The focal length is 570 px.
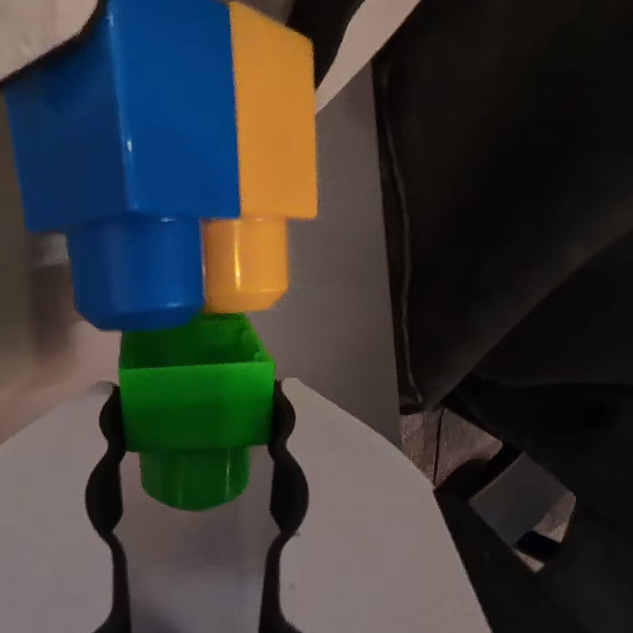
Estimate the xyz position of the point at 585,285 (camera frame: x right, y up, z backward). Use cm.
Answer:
(12.9, 1.0, -32.9)

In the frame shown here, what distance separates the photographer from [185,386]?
112mm

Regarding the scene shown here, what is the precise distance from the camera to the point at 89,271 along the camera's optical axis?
10.4 centimetres

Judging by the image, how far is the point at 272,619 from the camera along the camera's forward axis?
0.066m

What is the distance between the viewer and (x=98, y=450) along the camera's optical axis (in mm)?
93

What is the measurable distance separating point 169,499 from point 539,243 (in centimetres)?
25.3

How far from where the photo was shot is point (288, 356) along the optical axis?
10.49 inches

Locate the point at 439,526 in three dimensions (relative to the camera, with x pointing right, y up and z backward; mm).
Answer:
(18, -32, -86)

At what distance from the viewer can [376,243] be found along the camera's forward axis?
0.965 feet

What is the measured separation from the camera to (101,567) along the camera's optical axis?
0.227 ft

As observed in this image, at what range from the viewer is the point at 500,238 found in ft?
1.104

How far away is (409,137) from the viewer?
0.364 m

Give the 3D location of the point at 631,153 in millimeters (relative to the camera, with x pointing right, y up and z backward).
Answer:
(125, 62, -289)
